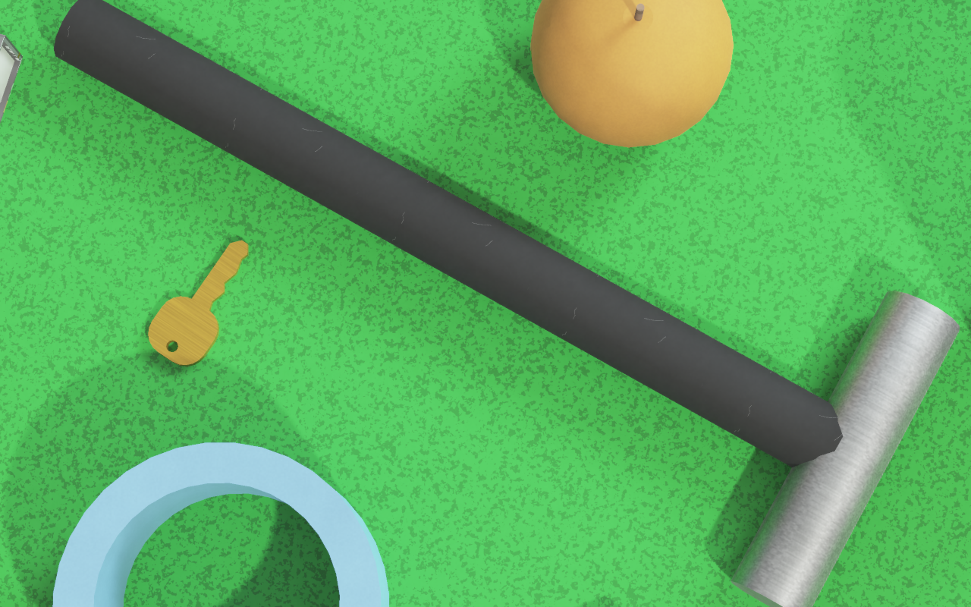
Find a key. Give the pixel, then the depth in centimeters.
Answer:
(196,312), 65.3 centimeters

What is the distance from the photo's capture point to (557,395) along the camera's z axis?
652 mm

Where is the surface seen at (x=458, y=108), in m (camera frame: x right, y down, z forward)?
(-0.009, -0.068, 0.669)

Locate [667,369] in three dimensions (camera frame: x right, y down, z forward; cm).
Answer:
(5.9, 2.1, 62.9)

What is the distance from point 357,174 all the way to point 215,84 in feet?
0.188

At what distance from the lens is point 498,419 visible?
651 mm

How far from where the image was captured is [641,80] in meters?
0.611

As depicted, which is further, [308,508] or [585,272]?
[585,272]

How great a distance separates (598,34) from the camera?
0.611m

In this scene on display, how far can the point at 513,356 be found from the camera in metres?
0.654

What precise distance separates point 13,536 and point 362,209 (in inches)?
6.30

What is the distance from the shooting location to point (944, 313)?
0.630 metres

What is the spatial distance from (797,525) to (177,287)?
8.77 inches

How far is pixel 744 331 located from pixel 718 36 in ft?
0.337

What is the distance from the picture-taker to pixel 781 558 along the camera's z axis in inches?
24.28

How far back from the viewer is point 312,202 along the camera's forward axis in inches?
26.11
